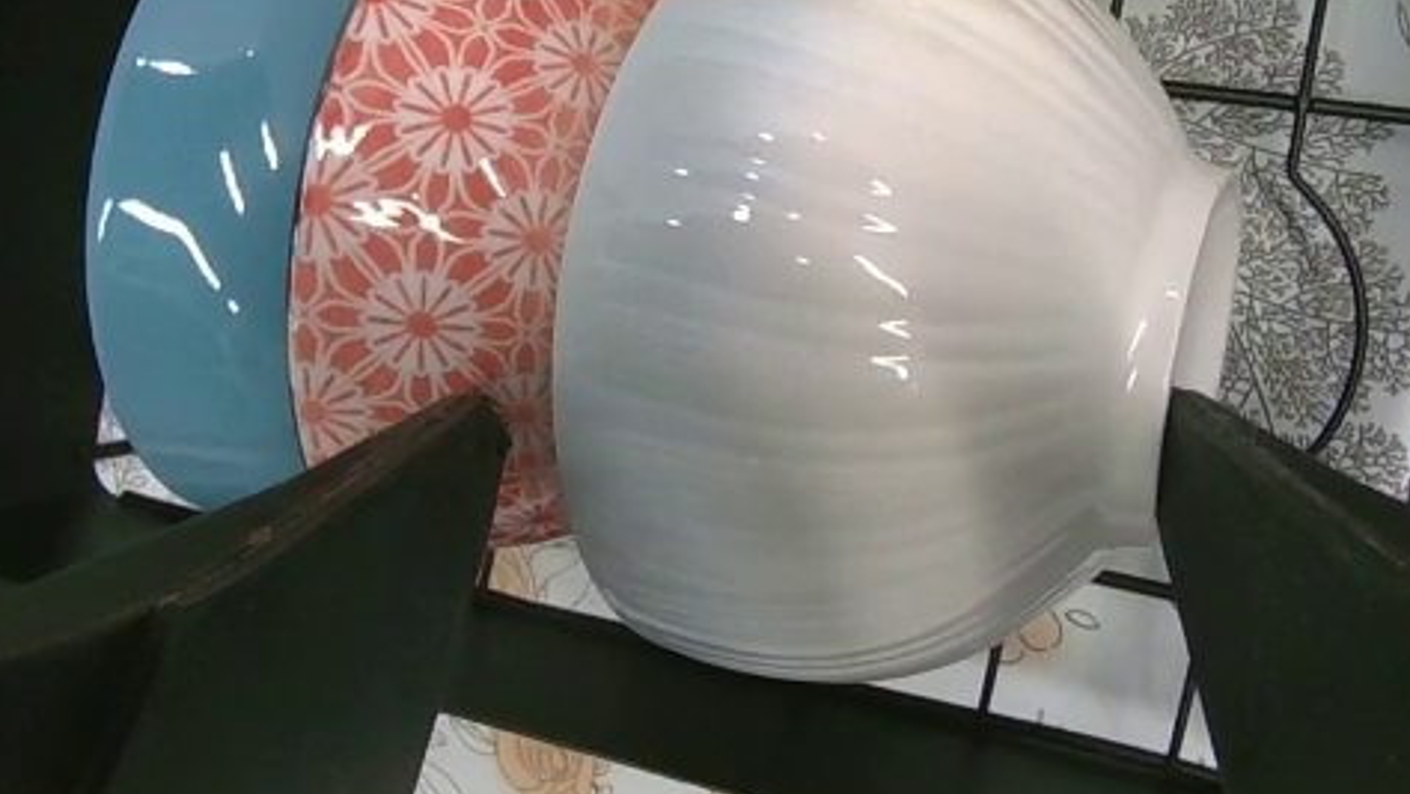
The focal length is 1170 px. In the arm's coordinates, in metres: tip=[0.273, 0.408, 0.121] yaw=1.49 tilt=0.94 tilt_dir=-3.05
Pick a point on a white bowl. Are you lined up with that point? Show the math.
White bowl: pixel (873, 316)
Going straight down, the gripper lands at: (820, 419)
Error right in the picture ≈ 0.011 m
Error up in the picture ≈ 0.012 m
Picture right, in the arm's axes = (cos(yaw), sin(yaw)) = (cos(1.49), sin(1.49)) = (0.081, 0.997)
Picture up, in the arm's axes = (-sin(yaw), cos(yaw)) = (-0.997, 0.081)
Move = error right × picture right + error up × picture up = 0.011 × (0.081, 0.997) + 0.012 × (-0.997, 0.081) = (-0.011, 0.012) m
Goal = tip + move = (0.273, 0.408) + (-0.011, 0.012) = (0.262, 0.420) m
Distance to move = √((-0.011)² + 0.012²) = 0.016 m
Lined up (within 0.02 m)? 0.016 < 0.02, so yes
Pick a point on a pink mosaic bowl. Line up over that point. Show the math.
Pink mosaic bowl: pixel (459, 138)
Going straight down, the gripper lands at: (820, 419)
Error right in the picture ≈ -0.042 m
Error up in the picture ≈ 0.035 m
Picture right, in the arm's axes = (cos(yaw), sin(yaw)) = (cos(1.49), sin(1.49)) = (0.081, 0.997)
Picture up, in the arm's axes = (-sin(yaw), cos(yaw)) = (-0.997, 0.081)
Move = error right × picture right + error up × picture up = -0.042 × (0.081, 0.997) + 0.035 × (-0.997, 0.081) = (-0.038, -0.039) m
Goal = tip + move = (0.273, 0.408) + (-0.038, -0.039) = (0.235, 0.369) m
Distance to move = √((-0.038)² + (-0.039)²) = 0.054 m
Lined up already (within 0.02 m)? 0.054 ≥ 0.02, so no
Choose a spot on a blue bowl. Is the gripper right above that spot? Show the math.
Blue bowl: pixel (191, 182)
Going straight down, the gripper lands at: (820, 419)
Error right in the picture ≈ -0.078 m
Error up in the picture ≈ 0.030 m
Picture right, in the arm's axes = (cos(yaw), sin(yaw)) = (cos(1.49), sin(1.49)) = (0.081, 0.997)
Picture up, in the arm's axes = (-sin(yaw), cos(yaw)) = (-0.997, 0.081)
Move = error right × picture right + error up × picture up = -0.078 × (0.081, 0.997) + 0.030 × (-0.997, 0.081) = (-0.036, -0.075) m
Goal = tip + move = (0.273, 0.408) + (-0.036, -0.075) = (0.237, 0.333) m
Distance to move = √((-0.036)² + (-0.075)²) = 0.083 m
Lined up (within 0.02 m)? 0.083 ≥ 0.02, so no
